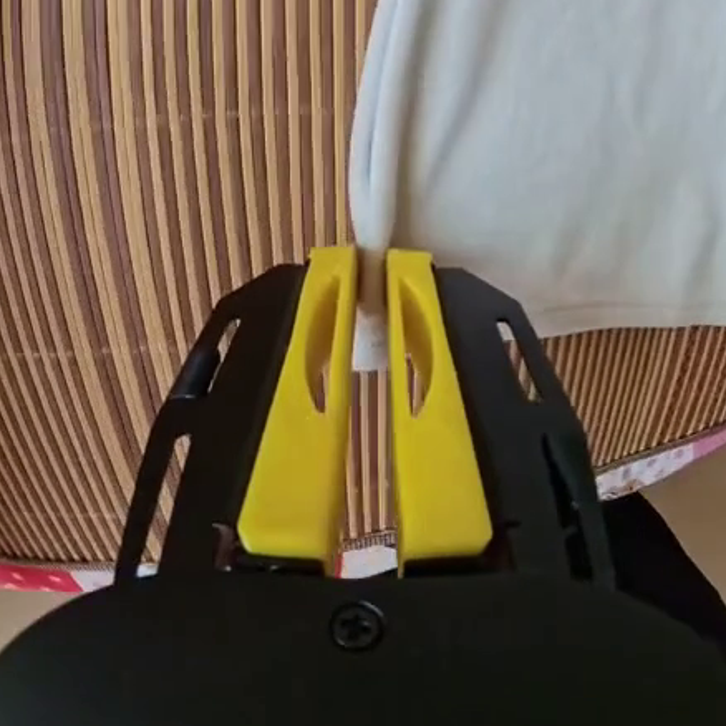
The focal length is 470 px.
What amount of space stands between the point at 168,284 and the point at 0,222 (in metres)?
0.083

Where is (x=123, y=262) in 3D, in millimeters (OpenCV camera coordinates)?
(-107, -41, 190)

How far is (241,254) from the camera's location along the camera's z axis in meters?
0.194

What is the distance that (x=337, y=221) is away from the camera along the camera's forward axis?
190 mm

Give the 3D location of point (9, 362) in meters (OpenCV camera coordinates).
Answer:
(-0.181, 0.008, 0.202)

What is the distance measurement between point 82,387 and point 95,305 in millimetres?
50

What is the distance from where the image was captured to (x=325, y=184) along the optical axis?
0.181 m

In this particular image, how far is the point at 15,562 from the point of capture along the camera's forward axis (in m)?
0.287

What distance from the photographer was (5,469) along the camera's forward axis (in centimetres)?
24.1

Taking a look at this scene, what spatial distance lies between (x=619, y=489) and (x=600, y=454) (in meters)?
0.061

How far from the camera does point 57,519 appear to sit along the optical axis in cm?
26.8

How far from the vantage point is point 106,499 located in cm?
26.5

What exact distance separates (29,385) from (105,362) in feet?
0.156

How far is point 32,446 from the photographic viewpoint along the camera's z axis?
23.4 cm
